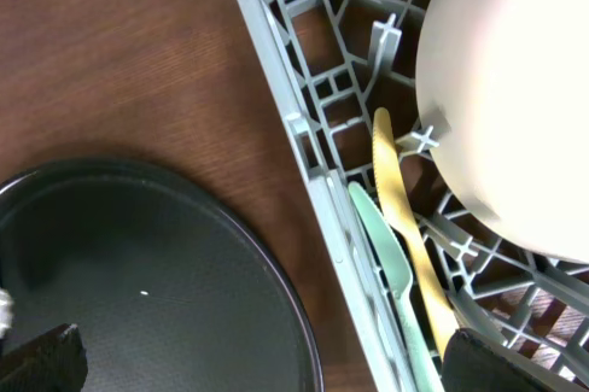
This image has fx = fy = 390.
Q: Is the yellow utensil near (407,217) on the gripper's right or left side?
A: Right.
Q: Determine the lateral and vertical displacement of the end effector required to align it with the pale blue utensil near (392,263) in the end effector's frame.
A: Right: 8 centimeters, down: 7 centimeters.
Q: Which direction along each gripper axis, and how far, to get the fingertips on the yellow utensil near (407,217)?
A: Right: 9 centimeters, down: 4 centimeters, forward: 15 centimeters.
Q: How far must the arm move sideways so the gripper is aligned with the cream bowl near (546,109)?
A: Right: 11 centimeters.
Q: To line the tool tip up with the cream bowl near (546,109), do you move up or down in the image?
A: Up.
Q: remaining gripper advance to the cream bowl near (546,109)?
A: 9 centimeters.
